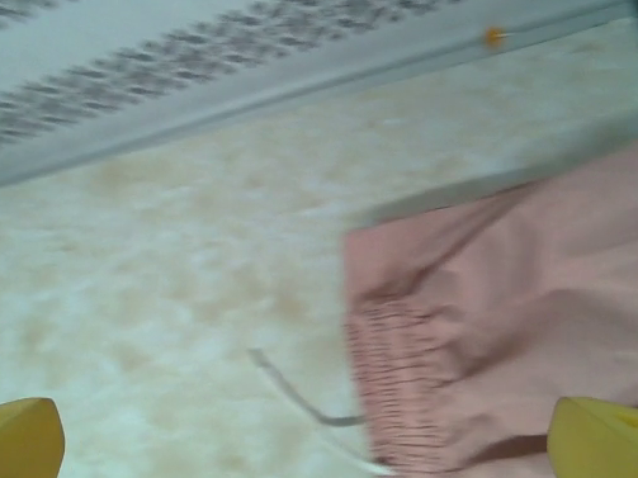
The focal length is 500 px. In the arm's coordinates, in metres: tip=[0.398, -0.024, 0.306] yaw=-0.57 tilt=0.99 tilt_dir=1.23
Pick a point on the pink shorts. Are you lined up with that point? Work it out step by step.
Pink shorts: pixel (532, 307)
Where the gripper would land if lowered vertically: (427, 476)
Gap right in the image ≈ 0.071 m
Gap up in the image ≈ 0.091 m
Image right, in the arm's axes = (cos(yaw), sin(yaw)) = (cos(-0.57), sin(-0.57)) = (0.842, -0.540)
Image up, in the arm's axes = (-sin(yaw), cos(yaw)) = (0.540, 0.842)
Move = gap right · image right + gap up · image up = 0.071 · (0.842, -0.540) + 0.091 · (0.540, 0.842) = (0.109, 0.038) m
Target = tip + move = (0.398, -0.024) + (0.109, 0.038) = (0.507, 0.014) m
Length of the move = √(0.109² + 0.038²) = 0.115 m
Lined up (within 0.02 m)? 0.115 ≥ 0.02, so no
